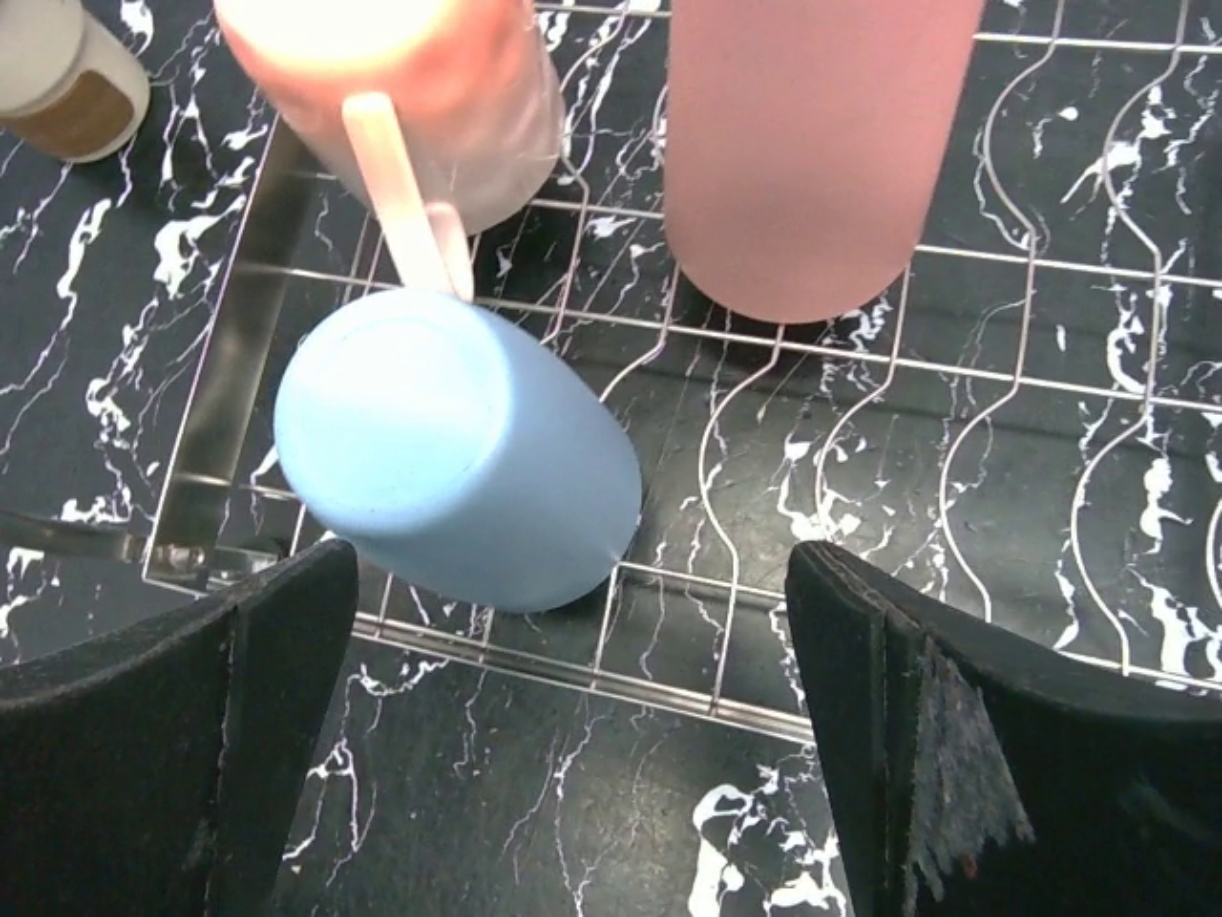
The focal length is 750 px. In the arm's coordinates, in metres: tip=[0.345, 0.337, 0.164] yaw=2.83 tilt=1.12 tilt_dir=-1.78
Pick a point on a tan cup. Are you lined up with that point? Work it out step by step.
Tan cup: pixel (69, 77)
Where the gripper would land if lowered straight down: (659, 594)
Offset right in the image ≈ -0.251 m
Offset up in the image ≈ 0.225 m
Image right, in the arm's axes = (cos(yaw), sin(yaw)) = (cos(2.83), sin(2.83)) = (-0.952, 0.307)
Image up, in the arm's axes = (-sin(yaw), cos(yaw)) = (-0.307, -0.952)
Move = offset right * image right + offset up * image up = -0.251 * (-0.952, 0.307) + 0.225 * (-0.307, -0.952) = (0.170, -0.291) m
Target = tip + move = (0.345, 0.337) + (0.170, -0.291) = (0.515, 0.046) m
Length of the move = sqrt(0.170^2 + (-0.291)^2) = 0.337 m
Lined up (within 0.02 m)? 0.337 >= 0.02, so no
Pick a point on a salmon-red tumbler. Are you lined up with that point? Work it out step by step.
Salmon-red tumbler: pixel (821, 153)
Where the gripper would land if lowered straight down: (659, 594)
Offset right in the image ≈ 0.056 m
Offset up in the image ≈ 0.096 m
Image right, in the arm's axes = (cos(yaw), sin(yaw)) = (cos(2.83), sin(2.83)) = (-0.952, 0.307)
Image up, in the arm's axes = (-sin(yaw), cos(yaw)) = (-0.307, -0.952)
Move = offset right * image right + offset up * image up = 0.056 * (-0.952, 0.307) + 0.096 * (-0.307, -0.952) = (-0.083, -0.074) m
Target = tip + move = (0.345, 0.337) + (-0.083, -0.074) = (0.262, 0.263) m
Length of the move = sqrt((-0.083)^2 + (-0.074)^2) = 0.111 m
Lined up (within 0.02 m)? 0.111 >= 0.02, so no
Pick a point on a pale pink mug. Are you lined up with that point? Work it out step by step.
Pale pink mug: pixel (390, 77)
Where the gripper would land if lowered straight down: (659, 594)
Offset right in the image ≈ -0.052 m
Offset up in the image ≈ 0.126 m
Image right, in the arm's axes = (cos(yaw), sin(yaw)) = (cos(2.83), sin(2.83)) = (-0.952, 0.307)
Image up, in the arm's axes = (-sin(yaw), cos(yaw)) = (-0.307, -0.952)
Move = offset right * image right + offset up * image up = -0.052 * (-0.952, 0.307) + 0.126 * (-0.307, -0.952) = (0.011, -0.136) m
Target = tip + move = (0.345, 0.337) + (0.011, -0.136) = (0.356, 0.201) m
Length of the move = sqrt(0.011^2 + (-0.136)^2) = 0.136 m
Lined up (within 0.02 m)? 0.136 >= 0.02, so no
